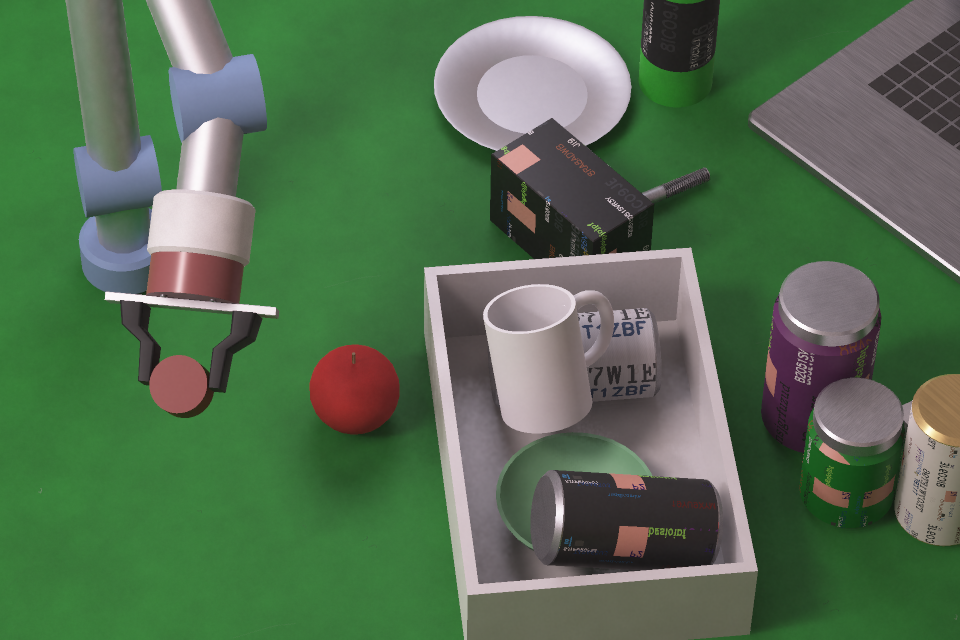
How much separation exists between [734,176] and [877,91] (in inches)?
5.75

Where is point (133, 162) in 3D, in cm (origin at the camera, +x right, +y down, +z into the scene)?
(-25.7, -11.7, 238.9)

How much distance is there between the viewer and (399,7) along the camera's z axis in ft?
8.783

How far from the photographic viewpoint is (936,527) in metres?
2.298

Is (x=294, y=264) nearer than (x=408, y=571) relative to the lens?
No

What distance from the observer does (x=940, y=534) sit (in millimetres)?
2303

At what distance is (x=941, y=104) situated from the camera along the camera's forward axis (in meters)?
2.594

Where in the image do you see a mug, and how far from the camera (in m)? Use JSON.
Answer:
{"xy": [543, 355], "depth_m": 2.263}

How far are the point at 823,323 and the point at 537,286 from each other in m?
0.205

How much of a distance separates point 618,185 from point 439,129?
204 millimetres

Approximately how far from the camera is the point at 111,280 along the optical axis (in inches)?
96.46

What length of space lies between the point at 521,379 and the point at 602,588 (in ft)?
0.548

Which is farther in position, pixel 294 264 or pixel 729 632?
pixel 294 264

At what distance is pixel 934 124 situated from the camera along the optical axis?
2.577 m

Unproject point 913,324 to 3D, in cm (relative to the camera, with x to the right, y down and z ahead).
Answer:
(33.0, 0.3, 245.6)

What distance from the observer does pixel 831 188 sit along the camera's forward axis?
254.4cm

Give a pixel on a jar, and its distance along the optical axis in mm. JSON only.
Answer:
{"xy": [817, 343], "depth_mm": 2277}

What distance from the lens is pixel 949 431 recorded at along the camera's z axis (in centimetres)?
223.1
